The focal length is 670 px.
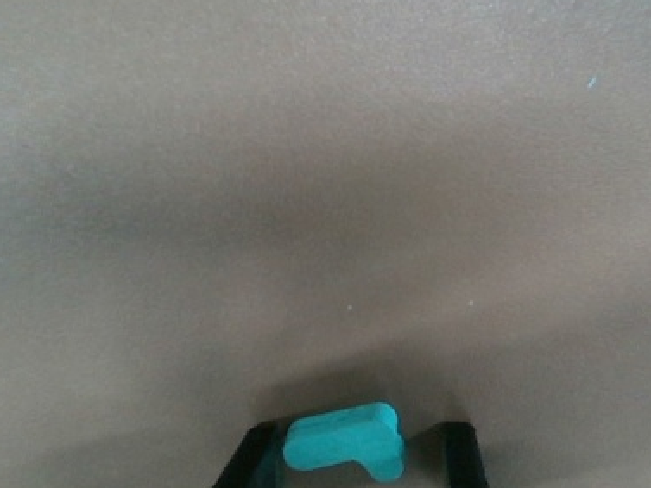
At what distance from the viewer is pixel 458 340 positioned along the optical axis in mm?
148

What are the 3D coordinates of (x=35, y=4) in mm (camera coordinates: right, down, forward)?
(-57, -48, 137)

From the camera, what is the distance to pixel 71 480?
6.58 inches

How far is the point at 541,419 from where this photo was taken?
15.2 cm

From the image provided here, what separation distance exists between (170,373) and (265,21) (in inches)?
3.17

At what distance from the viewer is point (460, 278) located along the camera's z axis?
144 mm

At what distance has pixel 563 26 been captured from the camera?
5.03 inches

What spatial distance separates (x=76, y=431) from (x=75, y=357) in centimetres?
1.9

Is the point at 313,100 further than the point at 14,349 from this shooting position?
No

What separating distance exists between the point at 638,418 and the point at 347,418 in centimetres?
6.7

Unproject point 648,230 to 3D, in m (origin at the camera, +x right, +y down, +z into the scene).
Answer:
(0.070, -0.003, 0.137)

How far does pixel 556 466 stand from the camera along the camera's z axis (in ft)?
0.508

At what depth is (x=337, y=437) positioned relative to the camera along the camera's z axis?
0.150m

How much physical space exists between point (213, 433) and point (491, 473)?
66mm

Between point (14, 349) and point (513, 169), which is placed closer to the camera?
point (513, 169)

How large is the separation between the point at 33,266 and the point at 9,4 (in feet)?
0.179

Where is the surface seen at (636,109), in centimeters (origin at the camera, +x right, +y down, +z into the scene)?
(6.4, -2.8, 13.1)

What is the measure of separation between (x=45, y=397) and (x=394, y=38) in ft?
0.368

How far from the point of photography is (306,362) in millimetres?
153

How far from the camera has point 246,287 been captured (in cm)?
15.0
